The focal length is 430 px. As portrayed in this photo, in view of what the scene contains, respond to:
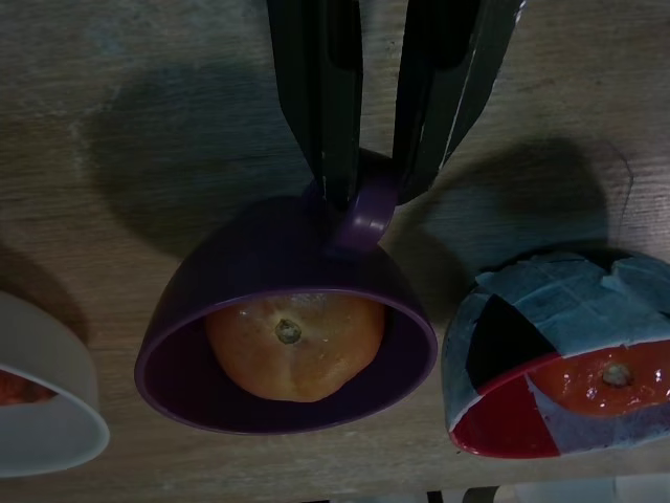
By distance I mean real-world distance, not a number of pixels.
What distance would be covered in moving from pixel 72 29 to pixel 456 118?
134mm

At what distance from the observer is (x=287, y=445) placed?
0.34 m

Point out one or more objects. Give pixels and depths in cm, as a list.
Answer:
- loose fruit (292,346): 15.0 cm

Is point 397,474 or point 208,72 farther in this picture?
point 397,474

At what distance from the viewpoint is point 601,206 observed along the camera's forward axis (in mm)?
205

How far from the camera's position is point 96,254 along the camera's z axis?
20.0 centimetres

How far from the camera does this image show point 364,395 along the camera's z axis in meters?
0.16

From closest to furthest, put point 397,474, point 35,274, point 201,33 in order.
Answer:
point 201,33
point 35,274
point 397,474

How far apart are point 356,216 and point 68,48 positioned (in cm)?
12.3

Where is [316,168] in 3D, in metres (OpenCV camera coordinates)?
(-0.003, -0.015, 0.081)

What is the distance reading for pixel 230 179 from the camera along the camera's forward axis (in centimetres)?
17.9

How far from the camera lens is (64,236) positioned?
0.19 meters

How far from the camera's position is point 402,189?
88mm

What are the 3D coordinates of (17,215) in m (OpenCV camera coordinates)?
(-0.138, -0.014, 0.184)

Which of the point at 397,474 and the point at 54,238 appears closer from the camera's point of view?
the point at 54,238

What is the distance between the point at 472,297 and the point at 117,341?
7.73 inches

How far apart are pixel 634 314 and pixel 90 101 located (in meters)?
0.22

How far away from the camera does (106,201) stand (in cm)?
18.2
